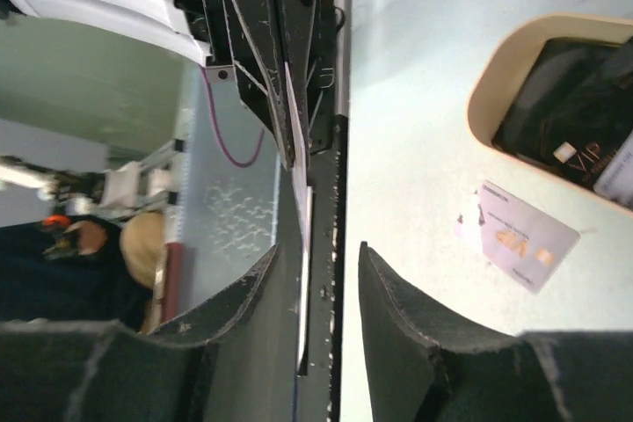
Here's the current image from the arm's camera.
Toward the oval tan tray @ <558, 25>, the grey card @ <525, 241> must move in the image in this vertical direction: up.
Answer: to be horizontally centred in the photo, the grey card moves left.
For horizontal centring in the image, the oval tan tray @ <558, 25> has to move to the left.
